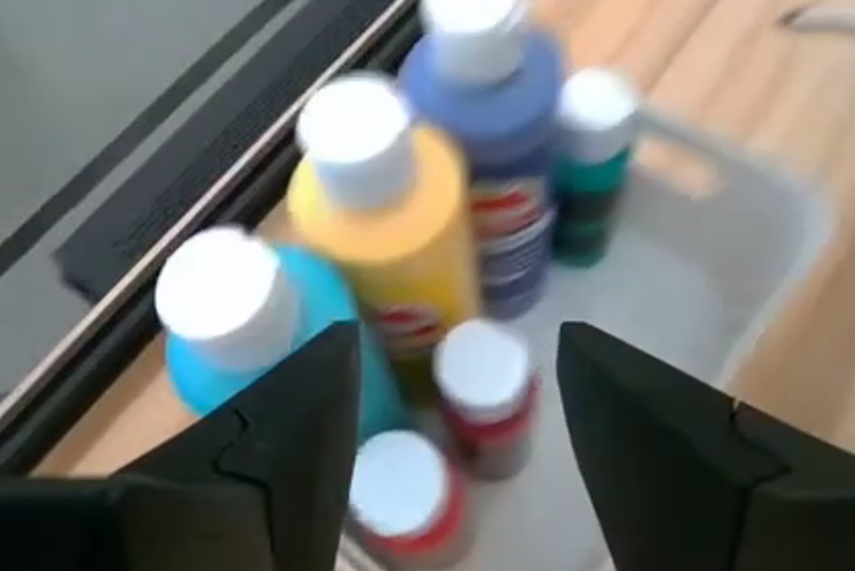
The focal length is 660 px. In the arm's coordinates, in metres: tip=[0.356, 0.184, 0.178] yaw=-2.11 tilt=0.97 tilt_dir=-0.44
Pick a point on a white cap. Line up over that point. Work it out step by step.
White cap: at (224, 289)
Where the gripper would land: (495, 552)
Offset right in the image ≈ -0.051 m
Offset up in the image ≈ 0.025 m
Image right, in the arm's axes = (cos(yaw), sin(yaw)) = (cos(-2.11), sin(-2.11)) = (-0.513, -0.858)
Image up, in the arm's axes = (-sin(yaw), cos(yaw)) = (0.858, -0.513)
Move = offset right · image right + offset up · image up = -0.051 · (-0.513, -0.858) + 0.025 · (0.858, -0.513) = (0.048, 0.031) m
Target = tip + move = (0.356, 0.184) + (0.048, 0.031) = (0.404, 0.215) m
Length of the move = √(0.048² + 0.031²) = 0.057 m
Lined up before the move (within 0.02 m)? 0.057 ≥ 0.02, so no
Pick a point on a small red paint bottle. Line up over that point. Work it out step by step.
Small red paint bottle: at (486, 374)
Where the gripper would land: (495, 552)
Offset right in the image ≈ 0.002 m
Offset up in the image ≈ 0.030 m
Image right, in the arm's axes = (cos(yaw), sin(yaw)) = (cos(-2.11), sin(-2.11)) = (-0.513, -0.858)
Image up, in the arm's axes = (-sin(yaw), cos(yaw)) = (0.858, -0.513)
Move = offset right · image right + offset up · image up = 0.002 · (-0.513, -0.858) + 0.030 · (0.858, -0.513) = (0.025, -0.017) m
Target = tip + move = (0.356, 0.184) + (0.025, -0.017) = (0.381, 0.167) m
Length of the move = √(0.025² + (-0.017)²) = 0.030 m
Lined up before the move (within 0.02 m)? 0.030 ≥ 0.02, so no
